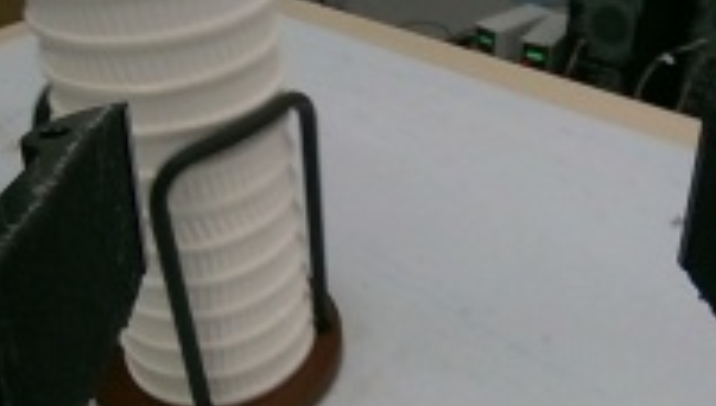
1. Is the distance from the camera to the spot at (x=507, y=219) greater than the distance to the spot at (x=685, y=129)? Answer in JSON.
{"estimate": false}
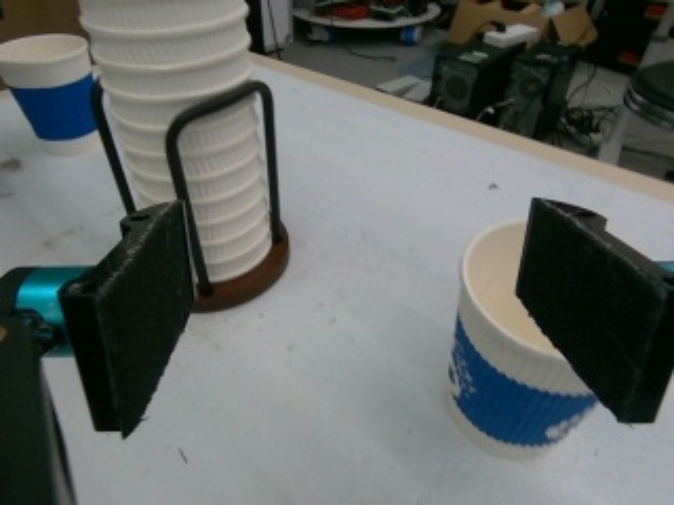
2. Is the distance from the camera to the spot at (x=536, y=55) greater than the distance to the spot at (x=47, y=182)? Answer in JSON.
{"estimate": true}
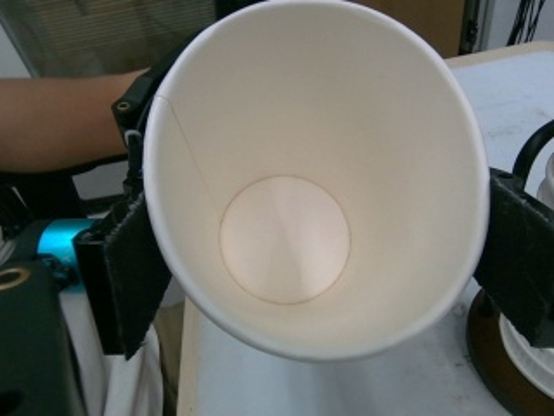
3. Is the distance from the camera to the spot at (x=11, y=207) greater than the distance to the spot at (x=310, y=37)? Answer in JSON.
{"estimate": true}
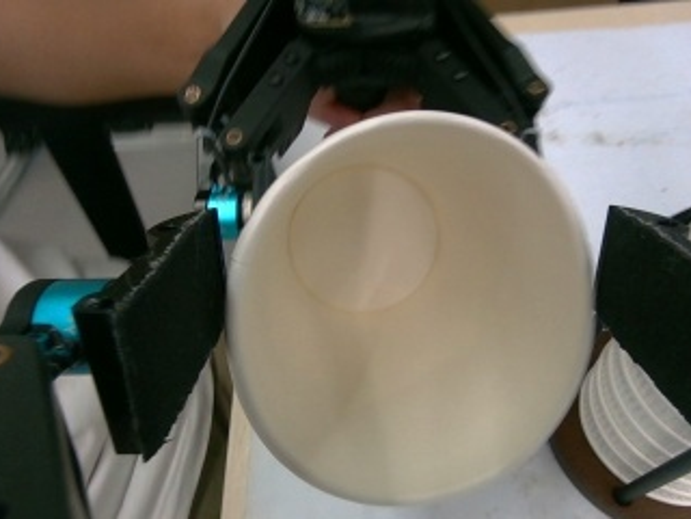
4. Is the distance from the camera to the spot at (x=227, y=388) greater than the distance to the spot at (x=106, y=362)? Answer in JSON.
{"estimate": true}
